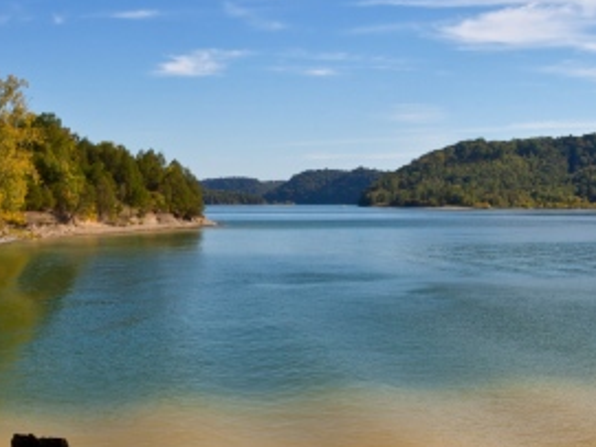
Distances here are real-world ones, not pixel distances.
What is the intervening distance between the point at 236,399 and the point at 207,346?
26.1ft

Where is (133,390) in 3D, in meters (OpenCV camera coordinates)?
(-4.00, 4.00, 21.31)

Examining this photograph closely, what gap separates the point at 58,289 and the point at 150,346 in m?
20.4

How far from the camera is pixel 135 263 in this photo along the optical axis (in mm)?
69025

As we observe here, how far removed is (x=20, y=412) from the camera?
61.2 ft

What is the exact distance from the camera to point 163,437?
16800mm

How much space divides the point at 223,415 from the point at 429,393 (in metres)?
5.28

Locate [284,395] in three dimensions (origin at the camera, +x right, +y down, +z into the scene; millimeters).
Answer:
(-334, 3995, 20870)

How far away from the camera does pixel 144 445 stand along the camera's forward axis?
16.1 m

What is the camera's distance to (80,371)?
2399 centimetres

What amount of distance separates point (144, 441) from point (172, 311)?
21.3 metres

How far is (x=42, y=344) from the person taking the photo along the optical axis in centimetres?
2834

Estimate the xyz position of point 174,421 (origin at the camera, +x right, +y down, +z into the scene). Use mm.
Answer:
(-2523, 3999, 18038)

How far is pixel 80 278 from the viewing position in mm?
54204

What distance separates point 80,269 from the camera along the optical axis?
201ft

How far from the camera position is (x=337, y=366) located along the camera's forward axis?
2466 cm
